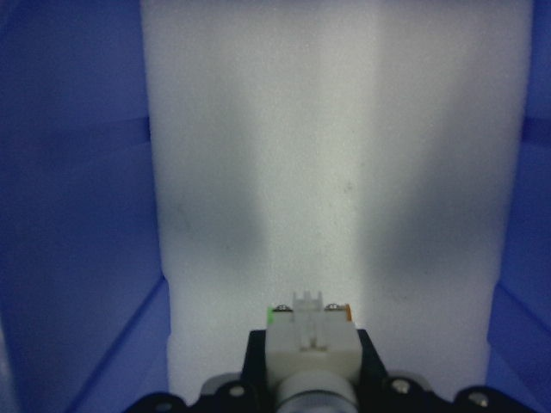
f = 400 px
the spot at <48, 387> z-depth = 12.6 centimeters
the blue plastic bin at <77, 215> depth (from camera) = 14.8 centimeters
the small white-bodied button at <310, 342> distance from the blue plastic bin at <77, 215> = 9.6 centimeters
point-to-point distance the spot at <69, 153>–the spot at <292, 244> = 11.9 centimeters
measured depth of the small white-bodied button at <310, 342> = 12.4 centimeters
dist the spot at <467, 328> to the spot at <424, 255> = 5.3 centimeters
